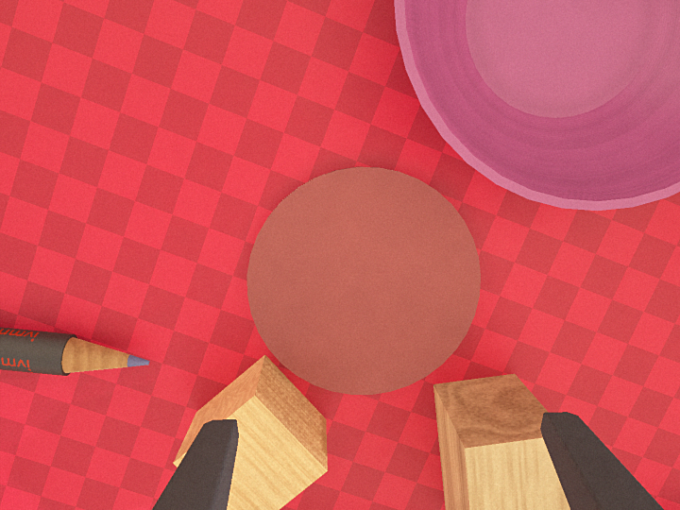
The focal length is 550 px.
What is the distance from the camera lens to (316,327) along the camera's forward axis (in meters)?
0.22

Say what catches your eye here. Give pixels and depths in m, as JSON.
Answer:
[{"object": "block", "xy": [494, 447], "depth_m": 0.179}, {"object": "coaster", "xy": [364, 280], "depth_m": 0.213}, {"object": "bowl", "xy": [553, 93], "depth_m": 0.203}, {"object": "cube", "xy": [267, 437], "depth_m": 0.188}]

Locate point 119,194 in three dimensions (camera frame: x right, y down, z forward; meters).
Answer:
(-0.082, -0.023, 0.207)

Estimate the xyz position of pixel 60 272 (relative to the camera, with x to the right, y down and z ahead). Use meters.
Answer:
(-0.107, 0.007, 0.212)

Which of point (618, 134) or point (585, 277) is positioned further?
point (585, 277)

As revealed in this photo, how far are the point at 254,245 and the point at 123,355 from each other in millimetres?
65

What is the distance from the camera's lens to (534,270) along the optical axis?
0.719ft

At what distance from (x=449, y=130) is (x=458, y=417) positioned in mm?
100

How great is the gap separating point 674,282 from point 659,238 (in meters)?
0.02

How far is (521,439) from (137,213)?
0.516 ft

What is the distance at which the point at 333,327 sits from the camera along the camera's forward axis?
216 mm

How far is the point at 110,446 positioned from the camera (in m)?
0.23

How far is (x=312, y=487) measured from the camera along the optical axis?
9.18 inches

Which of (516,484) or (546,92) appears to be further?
(546,92)

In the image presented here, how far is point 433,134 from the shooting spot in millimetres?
208

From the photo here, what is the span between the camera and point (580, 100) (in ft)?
0.67

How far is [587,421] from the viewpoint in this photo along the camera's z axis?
0.763 ft
